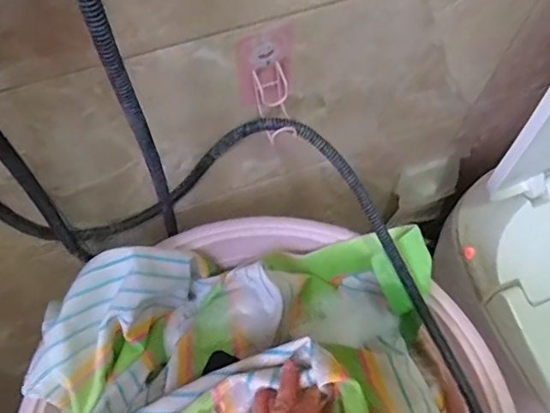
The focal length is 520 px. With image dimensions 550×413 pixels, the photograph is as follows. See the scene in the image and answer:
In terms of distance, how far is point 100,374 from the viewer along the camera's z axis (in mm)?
586

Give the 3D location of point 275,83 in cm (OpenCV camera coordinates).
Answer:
(0.0, -12.9, 54.4)

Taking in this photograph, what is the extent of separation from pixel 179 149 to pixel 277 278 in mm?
193

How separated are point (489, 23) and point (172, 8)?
0.39 m

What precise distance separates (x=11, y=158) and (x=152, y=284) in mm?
245

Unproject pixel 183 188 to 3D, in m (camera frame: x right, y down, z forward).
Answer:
(-0.116, -0.023, 0.659)

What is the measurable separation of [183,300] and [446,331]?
1.077ft

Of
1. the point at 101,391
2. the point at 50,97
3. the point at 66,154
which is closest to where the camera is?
the point at 50,97

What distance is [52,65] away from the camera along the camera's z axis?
0.42 m

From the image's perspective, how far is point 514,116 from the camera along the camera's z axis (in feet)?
2.82

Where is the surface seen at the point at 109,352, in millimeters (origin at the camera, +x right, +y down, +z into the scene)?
(-191, 168, 596)

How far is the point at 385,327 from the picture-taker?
2.189 feet

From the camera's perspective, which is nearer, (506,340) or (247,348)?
(247,348)

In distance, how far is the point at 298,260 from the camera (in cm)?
67.3

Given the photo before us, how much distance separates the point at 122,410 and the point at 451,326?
0.39 meters

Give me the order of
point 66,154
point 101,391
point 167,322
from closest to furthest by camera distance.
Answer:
point 66,154 → point 101,391 → point 167,322

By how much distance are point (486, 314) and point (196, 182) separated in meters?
0.53

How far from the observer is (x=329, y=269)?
66.7cm

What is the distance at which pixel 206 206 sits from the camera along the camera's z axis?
2.434 feet

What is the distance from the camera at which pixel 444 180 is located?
3.079 feet

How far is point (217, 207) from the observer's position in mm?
751

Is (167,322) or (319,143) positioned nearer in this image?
(319,143)

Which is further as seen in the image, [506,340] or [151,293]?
[506,340]
